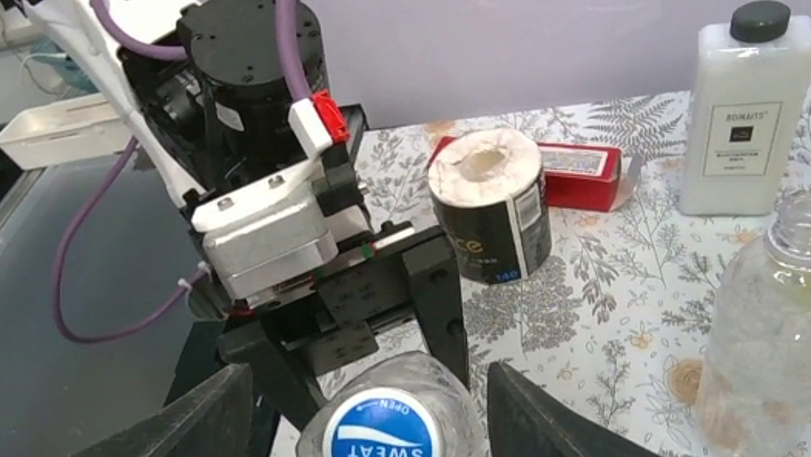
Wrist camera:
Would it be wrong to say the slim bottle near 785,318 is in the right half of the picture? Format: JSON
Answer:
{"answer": "no"}
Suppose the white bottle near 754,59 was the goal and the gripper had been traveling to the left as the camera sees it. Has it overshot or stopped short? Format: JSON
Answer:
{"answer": "overshot"}
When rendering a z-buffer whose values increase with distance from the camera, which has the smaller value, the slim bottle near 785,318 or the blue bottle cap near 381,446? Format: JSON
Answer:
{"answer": "the blue bottle cap"}
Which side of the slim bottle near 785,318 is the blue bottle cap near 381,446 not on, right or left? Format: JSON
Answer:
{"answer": "right"}
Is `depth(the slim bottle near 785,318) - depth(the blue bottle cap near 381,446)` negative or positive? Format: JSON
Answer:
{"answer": "positive"}
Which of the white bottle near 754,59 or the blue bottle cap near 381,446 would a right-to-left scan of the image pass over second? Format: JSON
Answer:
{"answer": "the blue bottle cap"}
